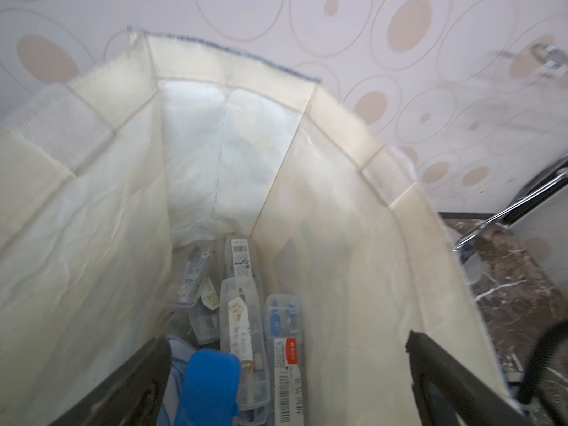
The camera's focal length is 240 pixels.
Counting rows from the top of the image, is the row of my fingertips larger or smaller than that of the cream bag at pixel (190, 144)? larger
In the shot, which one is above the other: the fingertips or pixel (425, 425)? the fingertips
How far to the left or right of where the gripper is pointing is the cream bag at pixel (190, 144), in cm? 9.9 centimeters left
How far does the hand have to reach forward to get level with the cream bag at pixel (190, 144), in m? roughly 0.182 meters
